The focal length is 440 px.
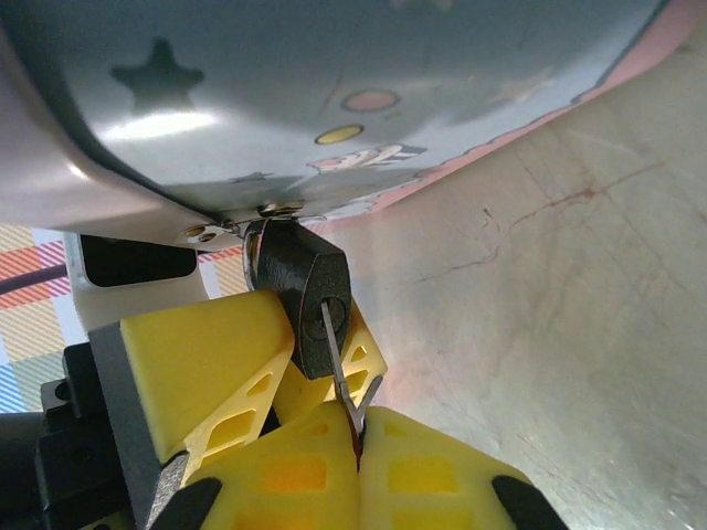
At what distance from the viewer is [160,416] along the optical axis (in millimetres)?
91

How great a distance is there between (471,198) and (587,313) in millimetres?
44

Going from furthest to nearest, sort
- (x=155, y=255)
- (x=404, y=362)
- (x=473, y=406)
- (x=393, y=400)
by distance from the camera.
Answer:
1. (x=393, y=400)
2. (x=404, y=362)
3. (x=155, y=255)
4. (x=473, y=406)

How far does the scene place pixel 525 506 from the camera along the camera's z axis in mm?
57

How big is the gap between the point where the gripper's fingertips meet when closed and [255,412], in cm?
2.5

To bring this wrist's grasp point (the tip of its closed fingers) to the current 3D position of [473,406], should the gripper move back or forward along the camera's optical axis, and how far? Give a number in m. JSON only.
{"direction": "forward", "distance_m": 0.052}

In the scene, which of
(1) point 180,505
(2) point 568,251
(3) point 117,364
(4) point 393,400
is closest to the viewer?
(1) point 180,505

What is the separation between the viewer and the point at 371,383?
0.135 meters

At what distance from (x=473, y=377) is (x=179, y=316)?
9.1 centimetres

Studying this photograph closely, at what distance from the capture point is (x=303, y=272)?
10.2cm

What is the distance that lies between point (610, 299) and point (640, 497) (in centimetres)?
3.6

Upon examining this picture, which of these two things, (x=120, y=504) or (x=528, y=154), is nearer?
(x=528, y=154)

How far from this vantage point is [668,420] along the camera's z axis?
65mm

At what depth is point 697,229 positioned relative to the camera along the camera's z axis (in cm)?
5.3

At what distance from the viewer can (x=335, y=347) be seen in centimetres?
10.2

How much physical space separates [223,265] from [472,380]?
0.648 metres

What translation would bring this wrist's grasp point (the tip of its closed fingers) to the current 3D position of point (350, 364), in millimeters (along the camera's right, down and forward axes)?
(-1, -8, 26)

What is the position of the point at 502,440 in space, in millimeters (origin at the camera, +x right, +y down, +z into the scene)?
(46, 52, 128)

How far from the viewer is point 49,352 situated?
69.5 centimetres

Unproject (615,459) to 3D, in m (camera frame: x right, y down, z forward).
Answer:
(0.049, 0.036, 0.079)

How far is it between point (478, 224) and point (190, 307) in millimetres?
73

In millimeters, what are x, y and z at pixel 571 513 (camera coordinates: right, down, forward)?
(52, 57, 99)

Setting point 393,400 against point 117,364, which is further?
point 393,400

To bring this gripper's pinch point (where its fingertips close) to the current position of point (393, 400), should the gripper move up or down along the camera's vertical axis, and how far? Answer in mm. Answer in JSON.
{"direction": "down", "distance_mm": 53}

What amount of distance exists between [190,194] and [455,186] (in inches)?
2.81

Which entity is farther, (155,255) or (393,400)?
(393,400)

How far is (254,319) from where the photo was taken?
9.9cm
